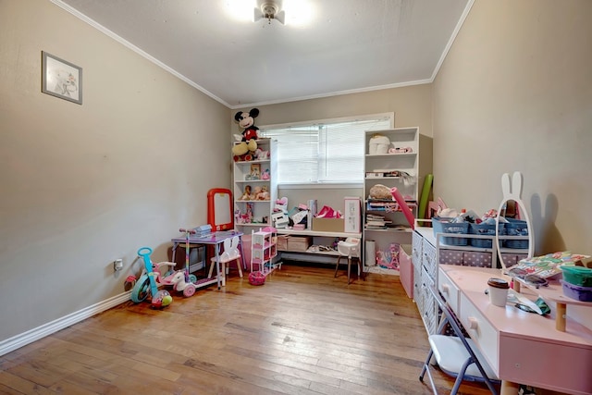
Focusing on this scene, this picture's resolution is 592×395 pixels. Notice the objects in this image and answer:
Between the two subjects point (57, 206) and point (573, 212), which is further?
point (57, 206)

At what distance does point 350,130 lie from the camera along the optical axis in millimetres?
3510

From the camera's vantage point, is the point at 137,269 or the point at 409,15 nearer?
the point at 409,15

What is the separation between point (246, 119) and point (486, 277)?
12.3 ft

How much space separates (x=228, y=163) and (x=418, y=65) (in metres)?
3.21

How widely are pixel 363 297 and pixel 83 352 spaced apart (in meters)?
2.44

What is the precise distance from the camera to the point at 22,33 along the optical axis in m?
1.71

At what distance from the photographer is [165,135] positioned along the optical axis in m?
2.86

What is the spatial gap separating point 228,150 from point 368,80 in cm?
256

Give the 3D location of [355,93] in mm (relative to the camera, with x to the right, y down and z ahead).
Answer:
(908, -1577, 3455)

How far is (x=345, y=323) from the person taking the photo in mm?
2016

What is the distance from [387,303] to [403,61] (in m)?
2.77

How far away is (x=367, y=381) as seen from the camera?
1.39 m

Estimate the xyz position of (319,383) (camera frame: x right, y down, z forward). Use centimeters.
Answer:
(14, 113, 138)

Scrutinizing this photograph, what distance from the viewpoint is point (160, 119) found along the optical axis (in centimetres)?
280

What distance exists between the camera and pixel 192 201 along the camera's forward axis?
11.0ft

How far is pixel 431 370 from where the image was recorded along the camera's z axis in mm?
1468

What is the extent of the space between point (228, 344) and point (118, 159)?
6.92 feet

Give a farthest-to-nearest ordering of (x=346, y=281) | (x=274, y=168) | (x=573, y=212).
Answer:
(x=274, y=168), (x=346, y=281), (x=573, y=212)

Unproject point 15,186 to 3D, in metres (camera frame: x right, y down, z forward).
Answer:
(-2.08, -0.08, 1.68)

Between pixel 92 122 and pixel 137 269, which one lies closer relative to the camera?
pixel 92 122

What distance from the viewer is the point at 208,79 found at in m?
3.17

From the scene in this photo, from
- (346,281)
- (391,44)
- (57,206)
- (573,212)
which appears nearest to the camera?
(573,212)
